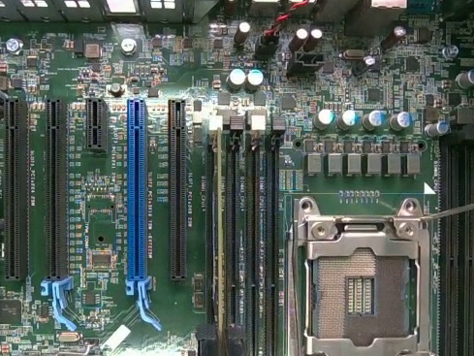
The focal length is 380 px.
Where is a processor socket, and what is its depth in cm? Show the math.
Pixel: (358, 296)
Edge pixels: (287, 294), (429, 294)
Size in the image = 429 - 287 = 142 px
Actual size ≈ 7.6 cm
Distance = focal length × actual size / size in the image = 380 × 7.6 / 142 = 20.3 cm
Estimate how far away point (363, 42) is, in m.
0.201
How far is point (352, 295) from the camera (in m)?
0.199
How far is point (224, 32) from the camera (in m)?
0.199
